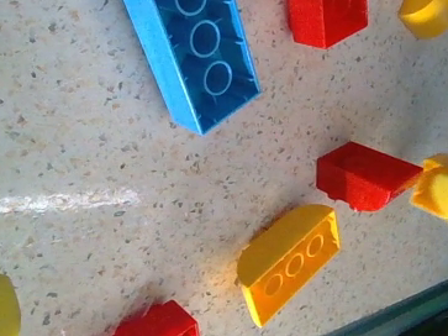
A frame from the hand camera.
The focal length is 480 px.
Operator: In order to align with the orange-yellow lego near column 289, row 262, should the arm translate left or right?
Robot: Right
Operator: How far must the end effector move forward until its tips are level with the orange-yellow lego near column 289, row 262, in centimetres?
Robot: 11.8cm
